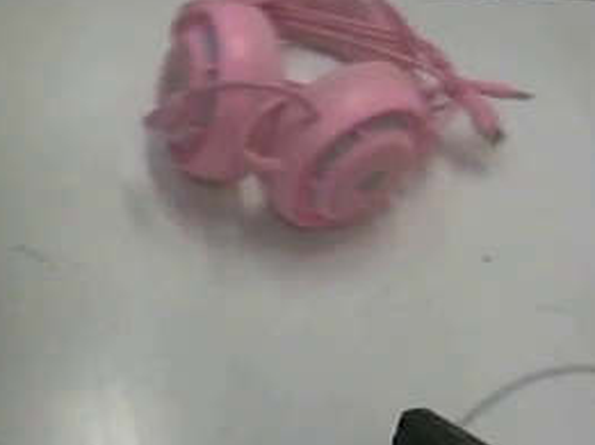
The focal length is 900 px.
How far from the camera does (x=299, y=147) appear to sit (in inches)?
19.26

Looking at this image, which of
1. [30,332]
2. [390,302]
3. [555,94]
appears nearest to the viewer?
[30,332]

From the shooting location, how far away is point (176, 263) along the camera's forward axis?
51.7 centimetres

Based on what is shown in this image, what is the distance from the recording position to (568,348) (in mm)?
550

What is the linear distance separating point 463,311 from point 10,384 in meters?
0.268

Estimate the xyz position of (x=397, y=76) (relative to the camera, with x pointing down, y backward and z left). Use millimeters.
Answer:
(-78, -510, -53)

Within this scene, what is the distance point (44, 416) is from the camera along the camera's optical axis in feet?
1.424

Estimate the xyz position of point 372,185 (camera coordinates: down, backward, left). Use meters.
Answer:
(-0.020, -0.527, -0.041)

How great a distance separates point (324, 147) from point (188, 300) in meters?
0.113

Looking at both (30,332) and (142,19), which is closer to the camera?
(30,332)

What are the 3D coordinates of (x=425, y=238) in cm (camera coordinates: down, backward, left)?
(1.1, -57.7, -7.8)

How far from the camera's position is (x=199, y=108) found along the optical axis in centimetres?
49.8

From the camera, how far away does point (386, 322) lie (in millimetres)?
527

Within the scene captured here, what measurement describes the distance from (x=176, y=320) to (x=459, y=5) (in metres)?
0.388

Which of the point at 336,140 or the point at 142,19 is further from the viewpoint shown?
the point at 142,19

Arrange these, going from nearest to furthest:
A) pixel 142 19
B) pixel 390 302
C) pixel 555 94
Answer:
1. pixel 390 302
2. pixel 142 19
3. pixel 555 94

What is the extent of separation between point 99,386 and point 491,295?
24.7 cm

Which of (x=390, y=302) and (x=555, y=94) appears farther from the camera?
(x=555, y=94)

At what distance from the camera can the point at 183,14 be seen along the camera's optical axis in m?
0.550

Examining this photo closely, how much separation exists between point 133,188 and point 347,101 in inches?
5.66

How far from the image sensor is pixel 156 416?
0.451 m

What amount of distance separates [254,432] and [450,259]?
18.2cm

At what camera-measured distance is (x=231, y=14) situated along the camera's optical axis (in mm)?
511
